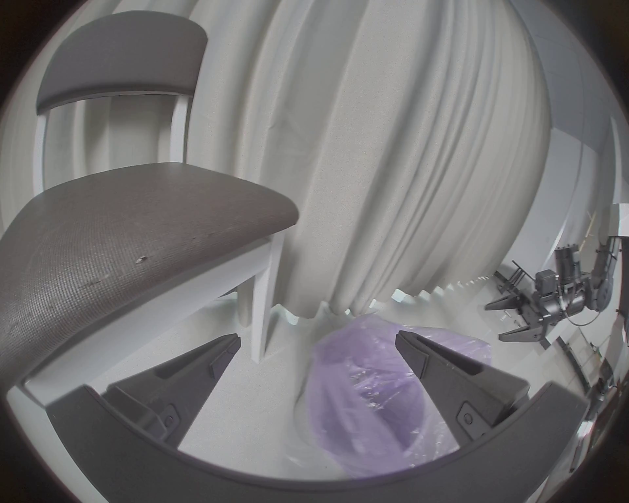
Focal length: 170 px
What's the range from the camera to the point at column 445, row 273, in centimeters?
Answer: approximately 82.5 centimeters
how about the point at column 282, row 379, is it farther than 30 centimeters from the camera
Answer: yes
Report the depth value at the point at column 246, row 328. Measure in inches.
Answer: approximately 19.5 inches
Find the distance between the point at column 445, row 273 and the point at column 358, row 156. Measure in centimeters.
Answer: approximately 89.1 centimeters
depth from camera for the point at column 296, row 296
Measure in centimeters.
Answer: approximately 53.8 centimeters
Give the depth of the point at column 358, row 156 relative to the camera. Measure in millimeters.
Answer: approximately 331 millimeters
